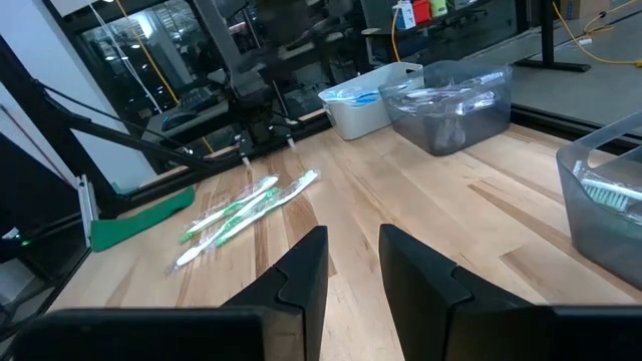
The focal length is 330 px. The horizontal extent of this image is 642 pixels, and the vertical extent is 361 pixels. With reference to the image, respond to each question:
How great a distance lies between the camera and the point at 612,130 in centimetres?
24.7

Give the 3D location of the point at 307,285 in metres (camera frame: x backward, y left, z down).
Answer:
(-0.065, 0.004, 0.021)

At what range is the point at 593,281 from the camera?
0.236 m

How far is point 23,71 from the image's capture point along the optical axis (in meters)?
0.576

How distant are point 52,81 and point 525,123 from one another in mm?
3730

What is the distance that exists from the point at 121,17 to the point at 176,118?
2.850 m

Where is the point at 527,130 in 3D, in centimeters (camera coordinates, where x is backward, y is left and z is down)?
(-44.6, -27.4, -6.9)

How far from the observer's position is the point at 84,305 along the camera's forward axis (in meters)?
0.437

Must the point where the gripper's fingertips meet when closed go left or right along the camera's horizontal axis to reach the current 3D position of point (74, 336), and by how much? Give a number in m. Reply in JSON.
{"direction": "left", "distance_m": 0.038}

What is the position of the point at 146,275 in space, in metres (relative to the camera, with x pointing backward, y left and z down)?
(-0.449, 0.253, 0.132)

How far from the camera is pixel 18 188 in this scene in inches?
96.22

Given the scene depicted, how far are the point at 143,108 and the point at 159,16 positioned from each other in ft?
3.072

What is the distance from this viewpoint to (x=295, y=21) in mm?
434

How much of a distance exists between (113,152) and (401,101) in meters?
3.496

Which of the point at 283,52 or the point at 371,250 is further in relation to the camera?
the point at 283,52

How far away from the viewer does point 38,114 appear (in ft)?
1.958

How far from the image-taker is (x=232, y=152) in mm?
760

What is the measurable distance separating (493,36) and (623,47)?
135.5 centimetres

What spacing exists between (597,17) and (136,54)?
15.867 feet

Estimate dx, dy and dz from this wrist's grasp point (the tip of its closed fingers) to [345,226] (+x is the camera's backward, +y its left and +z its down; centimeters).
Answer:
(-28.7, -1.0, 3.7)

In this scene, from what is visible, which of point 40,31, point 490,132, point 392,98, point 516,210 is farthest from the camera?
point 40,31

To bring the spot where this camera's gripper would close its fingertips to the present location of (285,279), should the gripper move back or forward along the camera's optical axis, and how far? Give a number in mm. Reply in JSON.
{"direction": "back", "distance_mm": 42}

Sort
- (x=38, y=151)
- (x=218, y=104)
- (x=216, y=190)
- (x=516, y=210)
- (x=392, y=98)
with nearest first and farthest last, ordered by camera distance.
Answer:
(x=516, y=210)
(x=392, y=98)
(x=216, y=190)
(x=218, y=104)
(x=38, y=151)

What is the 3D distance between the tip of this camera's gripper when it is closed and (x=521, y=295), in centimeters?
20.4

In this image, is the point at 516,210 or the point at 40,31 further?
the point at 40,31

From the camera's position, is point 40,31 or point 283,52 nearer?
point 283,52

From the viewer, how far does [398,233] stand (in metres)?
0.097
